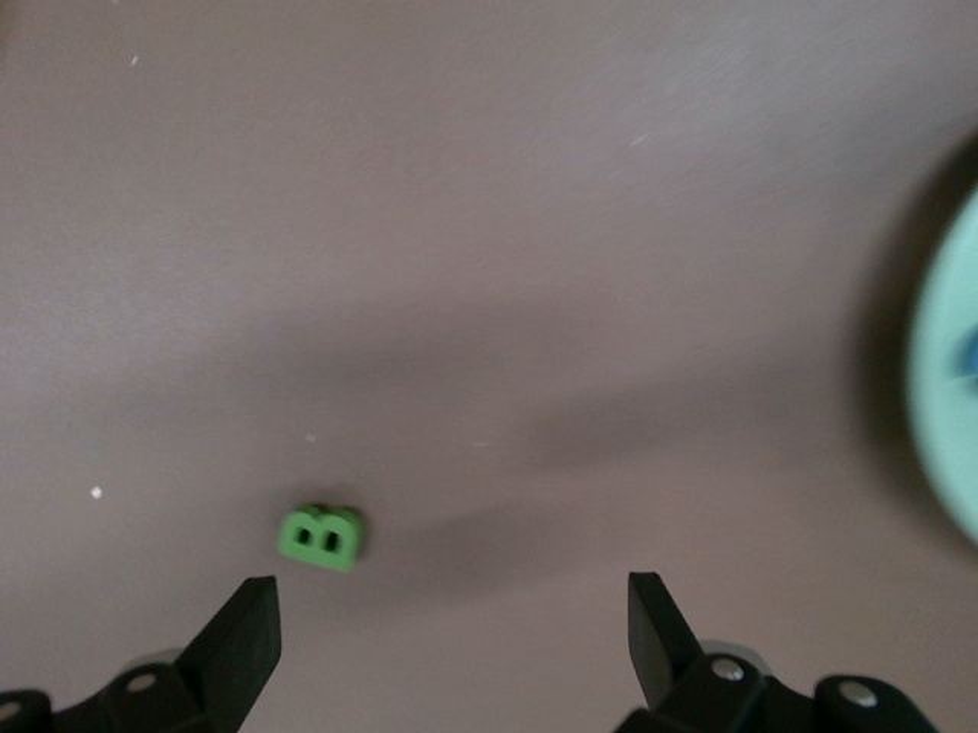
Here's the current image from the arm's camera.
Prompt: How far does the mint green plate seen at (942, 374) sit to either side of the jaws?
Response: 0.160 m right.

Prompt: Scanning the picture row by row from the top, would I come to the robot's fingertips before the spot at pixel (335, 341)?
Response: No.

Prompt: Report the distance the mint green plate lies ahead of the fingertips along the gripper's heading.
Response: Something like 0.036 m.

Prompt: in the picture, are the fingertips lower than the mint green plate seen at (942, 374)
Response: Yes.

